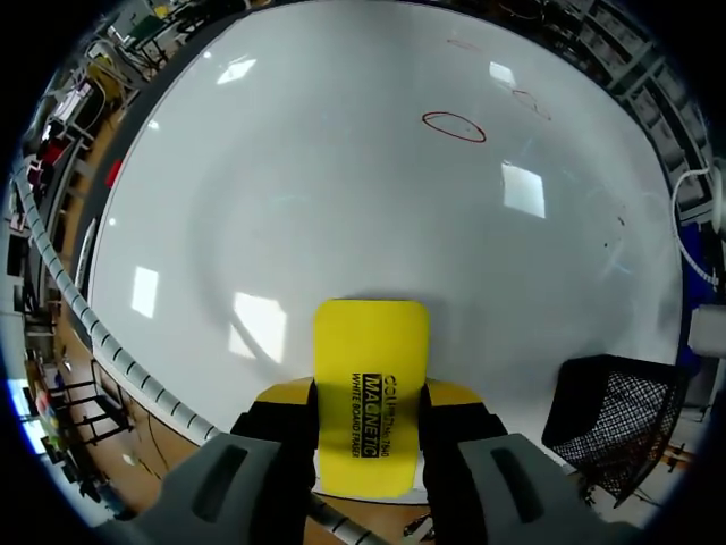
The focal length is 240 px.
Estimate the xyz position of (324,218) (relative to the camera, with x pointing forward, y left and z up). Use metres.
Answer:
(0.132, 0.025, 0.034)

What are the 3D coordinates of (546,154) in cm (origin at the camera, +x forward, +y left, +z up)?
(13.8, -14.6, 10.2)

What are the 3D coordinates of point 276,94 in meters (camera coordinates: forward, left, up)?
(0.144, 0.077, 0.152)

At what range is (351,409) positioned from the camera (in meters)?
0.091

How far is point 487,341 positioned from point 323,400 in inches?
3.75

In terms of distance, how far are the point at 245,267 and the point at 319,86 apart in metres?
0.152

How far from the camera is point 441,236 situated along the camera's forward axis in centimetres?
13.1

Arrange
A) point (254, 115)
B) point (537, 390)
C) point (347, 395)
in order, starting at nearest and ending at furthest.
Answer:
point (347, 395), point (537, 390), point (254, 115)

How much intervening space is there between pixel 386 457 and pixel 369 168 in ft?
0.514

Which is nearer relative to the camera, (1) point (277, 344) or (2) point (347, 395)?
(2) point (347, 395)

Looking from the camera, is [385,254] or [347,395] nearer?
[347,395]

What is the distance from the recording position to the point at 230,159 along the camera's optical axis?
0.138 m

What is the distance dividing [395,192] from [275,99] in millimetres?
133

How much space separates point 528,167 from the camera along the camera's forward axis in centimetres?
13.6

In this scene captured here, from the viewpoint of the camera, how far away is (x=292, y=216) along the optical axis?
0.434 ft

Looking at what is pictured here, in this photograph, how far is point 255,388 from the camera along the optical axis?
122 mm

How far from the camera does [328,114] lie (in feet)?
0.461

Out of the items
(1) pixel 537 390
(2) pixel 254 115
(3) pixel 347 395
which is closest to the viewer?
(3) pixel 347 395

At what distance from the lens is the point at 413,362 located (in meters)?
0.094

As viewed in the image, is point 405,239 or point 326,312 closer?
point 326,312

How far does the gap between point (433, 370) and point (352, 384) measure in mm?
53

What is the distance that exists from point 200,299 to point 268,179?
9.0 cm

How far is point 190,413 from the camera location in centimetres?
11.9
